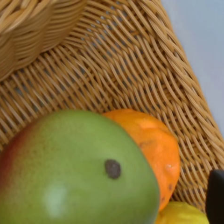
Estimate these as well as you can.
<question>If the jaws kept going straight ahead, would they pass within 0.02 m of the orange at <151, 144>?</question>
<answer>no</answer>
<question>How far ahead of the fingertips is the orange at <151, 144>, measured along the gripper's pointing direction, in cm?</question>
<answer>6.3 cm</answer>
